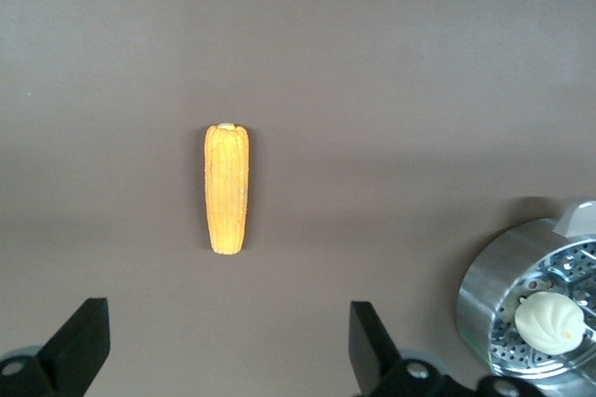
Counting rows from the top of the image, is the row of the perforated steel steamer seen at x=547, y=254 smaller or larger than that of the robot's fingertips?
smaller
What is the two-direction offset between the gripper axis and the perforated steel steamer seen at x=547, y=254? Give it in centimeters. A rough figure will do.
right by 34 cm, then down by 8 cm
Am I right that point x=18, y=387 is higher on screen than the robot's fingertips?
no
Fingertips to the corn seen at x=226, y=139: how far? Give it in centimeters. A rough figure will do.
31 cm
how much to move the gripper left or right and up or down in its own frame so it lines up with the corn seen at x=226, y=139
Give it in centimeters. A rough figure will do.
left by 2 cm, then up by 5 cm
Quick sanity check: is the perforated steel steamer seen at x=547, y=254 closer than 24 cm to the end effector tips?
no
